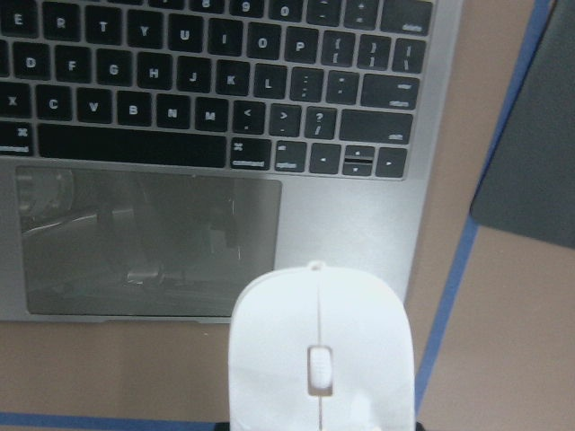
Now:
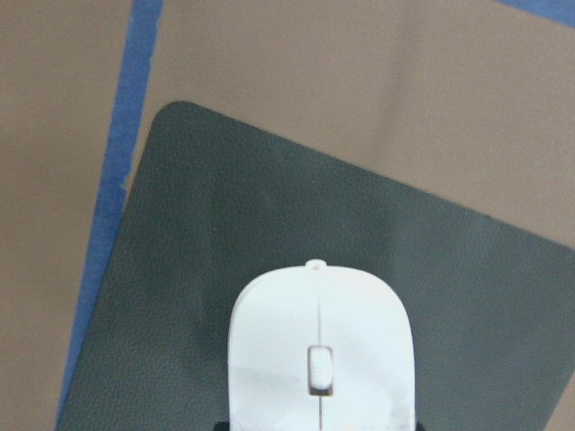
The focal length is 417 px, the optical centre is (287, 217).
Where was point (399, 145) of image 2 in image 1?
out of view
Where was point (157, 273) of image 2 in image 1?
[556, 67]
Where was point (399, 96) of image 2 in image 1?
out of view
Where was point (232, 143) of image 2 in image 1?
out of view
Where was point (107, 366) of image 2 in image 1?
[516, 138]
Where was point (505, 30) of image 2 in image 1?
out of view
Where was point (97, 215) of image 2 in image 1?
[526, 26]
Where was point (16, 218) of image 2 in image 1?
[478, 30]
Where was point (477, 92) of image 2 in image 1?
out of view
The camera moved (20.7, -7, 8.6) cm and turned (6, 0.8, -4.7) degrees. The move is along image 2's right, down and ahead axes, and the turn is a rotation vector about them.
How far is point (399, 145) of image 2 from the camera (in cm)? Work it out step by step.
Same point in image 1: out of view, so can't triangulate
Estimated depth ≈ 16.3 cm
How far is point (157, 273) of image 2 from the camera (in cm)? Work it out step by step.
Same point in image 1: (556, 67)
Lens distortion: small
Without the rotation = (556, 67) rotated by (-6, -0.8, 4.7) degrees = (550, 137)
Shift in x = 550 − 157 = 393 px
Pixels from centre = 550 − 287 = 263 px
Depth = (focal length × move right − pixels from centre × move ahead) / shift = (417 × 20.7 − 263 × 8.6) / 393 = (8631.9 − 2261.8) / 393 = 6370.1 / 393 = 16.2 cm
